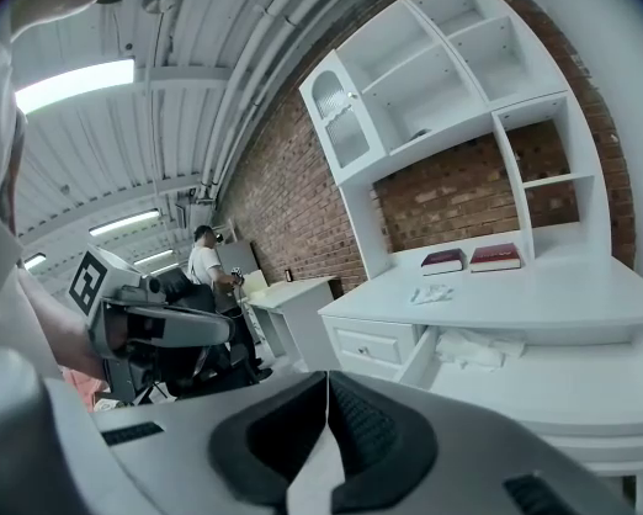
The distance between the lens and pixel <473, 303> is 0.37 meters.
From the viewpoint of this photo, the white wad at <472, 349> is 0.34 meters away.
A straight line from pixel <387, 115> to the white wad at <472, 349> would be 1.04 meters long.
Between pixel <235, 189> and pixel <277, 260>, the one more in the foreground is pixel <277, 260>.
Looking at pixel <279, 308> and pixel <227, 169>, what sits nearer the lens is pixel <279, 308>.
